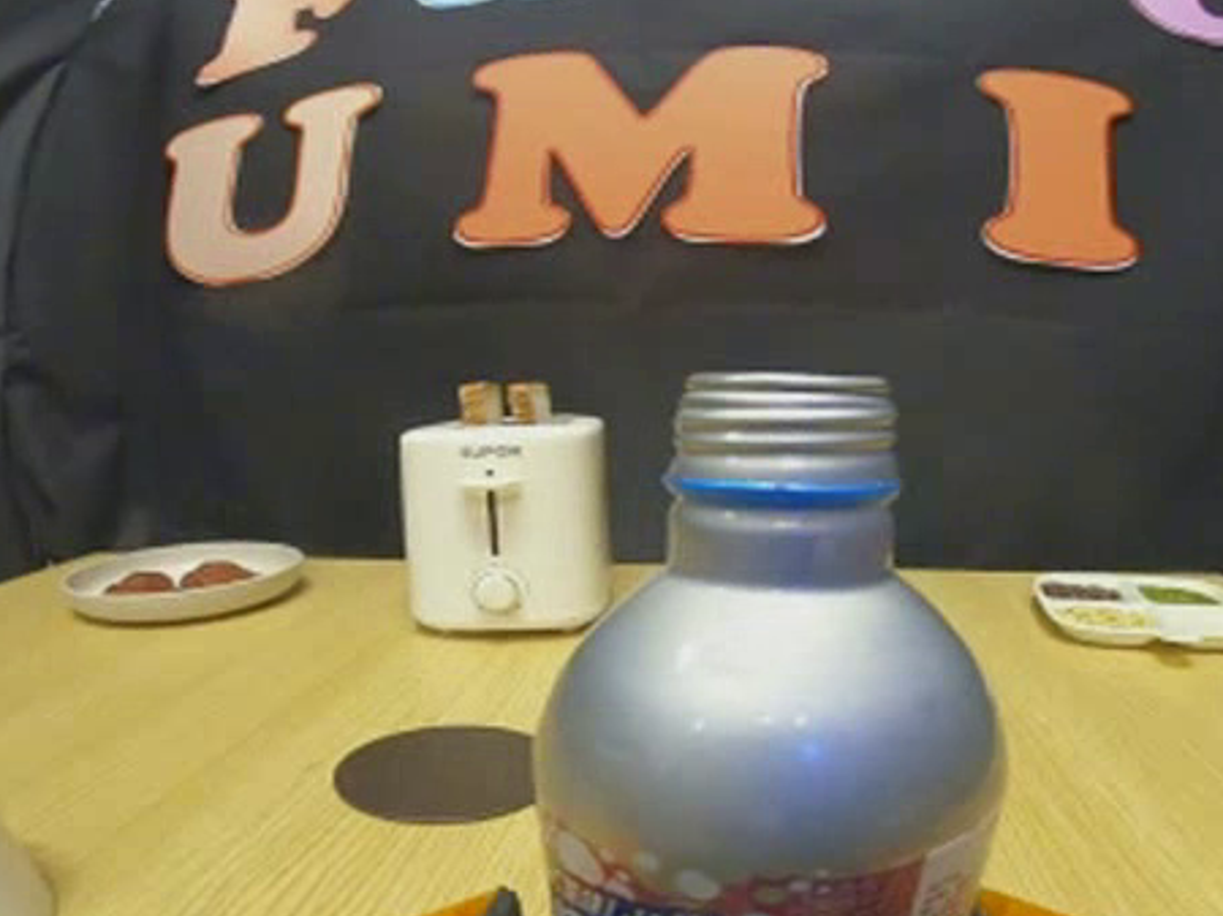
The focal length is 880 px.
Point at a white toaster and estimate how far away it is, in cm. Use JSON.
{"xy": [504, 520], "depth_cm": 56.8}
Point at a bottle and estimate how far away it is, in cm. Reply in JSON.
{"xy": [767, 784], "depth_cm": 10.0}
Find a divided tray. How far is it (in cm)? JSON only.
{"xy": [1148, 610], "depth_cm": 58.4}
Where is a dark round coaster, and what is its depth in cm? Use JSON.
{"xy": [436, 776], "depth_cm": 36.3}
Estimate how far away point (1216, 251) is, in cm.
69.2
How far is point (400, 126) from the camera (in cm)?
75.3
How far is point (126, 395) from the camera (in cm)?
85.5
